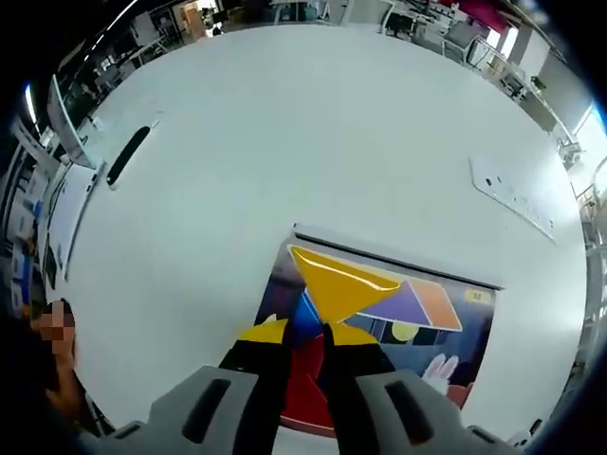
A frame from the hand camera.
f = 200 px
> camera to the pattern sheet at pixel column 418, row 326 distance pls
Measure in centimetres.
11.6 cm
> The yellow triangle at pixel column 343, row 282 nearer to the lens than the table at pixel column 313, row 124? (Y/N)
Y
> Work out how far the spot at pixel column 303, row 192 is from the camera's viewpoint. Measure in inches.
7.0 in
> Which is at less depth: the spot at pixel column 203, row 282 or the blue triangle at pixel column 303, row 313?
the blue triangle at pixel column 303, row 313
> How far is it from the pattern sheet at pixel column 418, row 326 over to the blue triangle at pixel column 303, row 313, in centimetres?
8.4 cm
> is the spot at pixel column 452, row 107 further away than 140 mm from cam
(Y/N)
Y
